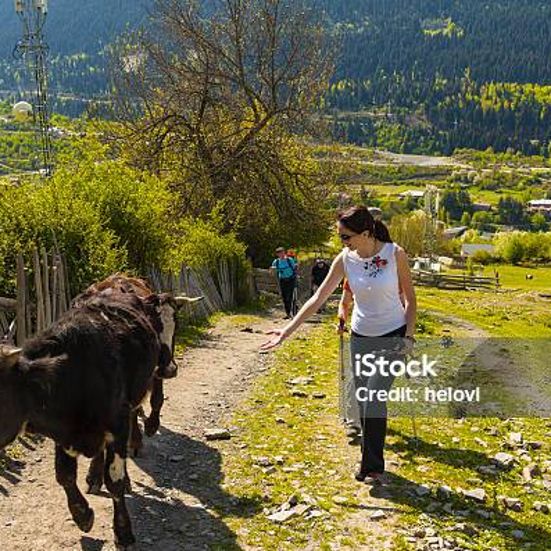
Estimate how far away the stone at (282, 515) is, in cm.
694.3
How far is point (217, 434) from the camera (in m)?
9.500
